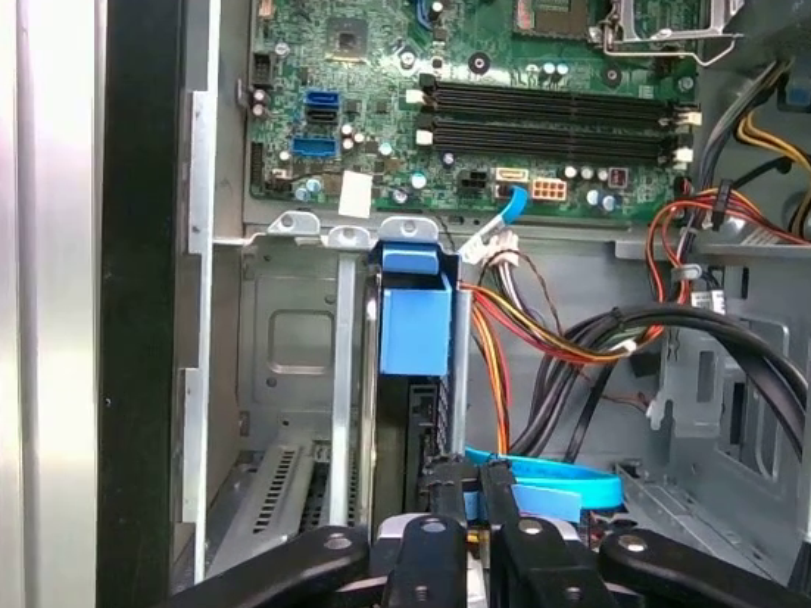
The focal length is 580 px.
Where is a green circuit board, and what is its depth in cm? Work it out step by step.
Pixel: (346, 33)
Edges: (254, 49), (694, 69)
Size in pixels = √((694 − 254)² + (69 − 49)²) = 440 px
Physical size ≈ 24.6 cm
Depth = focal length × physical size / size in pixels = 580 × 24.6 / 440 = 32.4 cm
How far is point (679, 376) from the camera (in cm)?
29.8
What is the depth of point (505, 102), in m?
0.320
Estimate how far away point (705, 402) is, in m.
0.300
